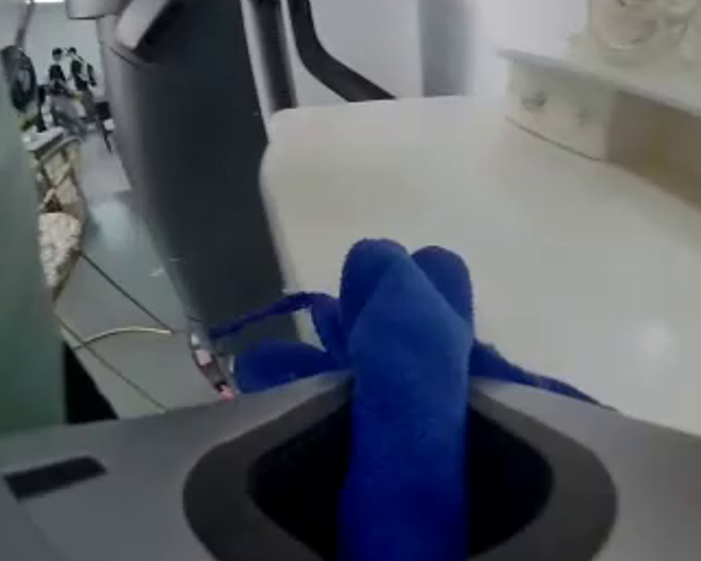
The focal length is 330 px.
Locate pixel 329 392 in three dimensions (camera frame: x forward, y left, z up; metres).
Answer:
(0.094, 0.006, -0.032)

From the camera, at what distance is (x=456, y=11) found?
59.5 cm

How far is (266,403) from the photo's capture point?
0.292ft

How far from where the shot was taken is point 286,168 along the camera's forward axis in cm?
28.8

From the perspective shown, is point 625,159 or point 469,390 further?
point 625,159

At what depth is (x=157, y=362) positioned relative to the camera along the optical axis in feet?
3.558

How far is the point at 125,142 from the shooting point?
1.815 ft

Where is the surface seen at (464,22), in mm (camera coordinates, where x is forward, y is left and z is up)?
(581, -253, 593)

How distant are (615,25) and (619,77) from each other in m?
0.165

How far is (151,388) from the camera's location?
1.011 m

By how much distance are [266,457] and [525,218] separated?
0.215m

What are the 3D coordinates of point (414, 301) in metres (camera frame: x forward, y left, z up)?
(0.097, -0.019, -0.006)

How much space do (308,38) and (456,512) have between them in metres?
0.626

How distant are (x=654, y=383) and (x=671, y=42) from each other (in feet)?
1.196

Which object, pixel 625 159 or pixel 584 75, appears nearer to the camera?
pixel 584 75

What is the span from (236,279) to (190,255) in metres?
0.114

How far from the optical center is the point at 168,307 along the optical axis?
1.274 m

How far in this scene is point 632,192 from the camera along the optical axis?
0.218 m

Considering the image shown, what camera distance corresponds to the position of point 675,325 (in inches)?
5.09

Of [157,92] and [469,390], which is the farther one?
[157,92]

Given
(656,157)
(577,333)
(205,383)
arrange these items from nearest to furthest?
(577,333), (656,157), (205,383)

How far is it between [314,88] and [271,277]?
0.427 m

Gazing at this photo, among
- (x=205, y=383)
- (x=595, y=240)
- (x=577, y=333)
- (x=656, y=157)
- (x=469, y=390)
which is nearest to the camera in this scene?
(x=469, y=390)
